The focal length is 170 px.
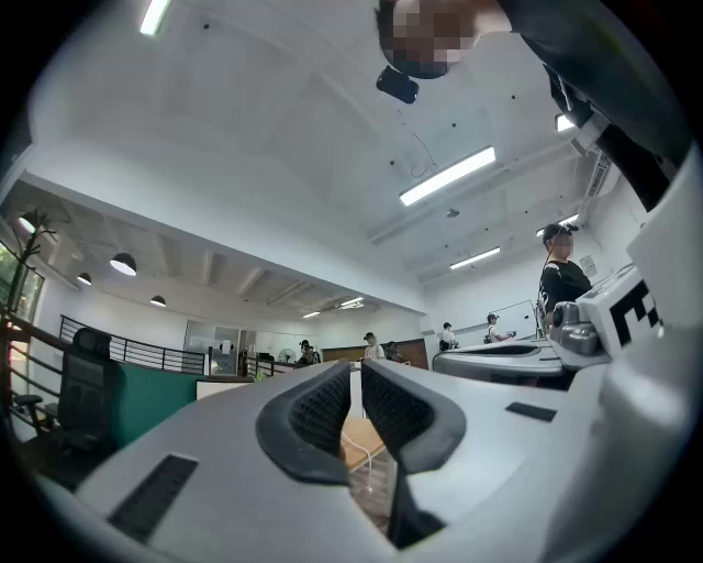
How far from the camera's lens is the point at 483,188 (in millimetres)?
2115

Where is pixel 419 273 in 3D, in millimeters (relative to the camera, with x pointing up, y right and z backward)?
(218, 1900, -4559)

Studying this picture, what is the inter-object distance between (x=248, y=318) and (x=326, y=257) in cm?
430.3

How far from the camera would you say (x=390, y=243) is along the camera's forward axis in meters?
3.57

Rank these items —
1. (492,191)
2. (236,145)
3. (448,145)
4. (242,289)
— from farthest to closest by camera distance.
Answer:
(242,289), (492,191), (448,145), (236,145)

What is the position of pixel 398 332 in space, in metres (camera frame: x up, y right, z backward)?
(-1.662, 1.467, -5.113)

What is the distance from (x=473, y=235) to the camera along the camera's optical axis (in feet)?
11.11

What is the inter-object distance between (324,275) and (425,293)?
12.744ft

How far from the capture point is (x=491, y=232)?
3245 millimetres

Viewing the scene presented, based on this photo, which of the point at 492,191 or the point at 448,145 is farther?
the point at 492,191

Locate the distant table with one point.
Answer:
(357,440)

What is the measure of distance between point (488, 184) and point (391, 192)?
1.65 meters

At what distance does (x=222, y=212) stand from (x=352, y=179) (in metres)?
1.79

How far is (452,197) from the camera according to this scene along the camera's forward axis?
7.864ft

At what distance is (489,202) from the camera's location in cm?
251.8

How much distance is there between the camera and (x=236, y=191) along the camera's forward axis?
1.43 meters

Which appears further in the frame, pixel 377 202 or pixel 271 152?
pixel 377 202

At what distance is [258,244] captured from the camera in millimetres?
1496
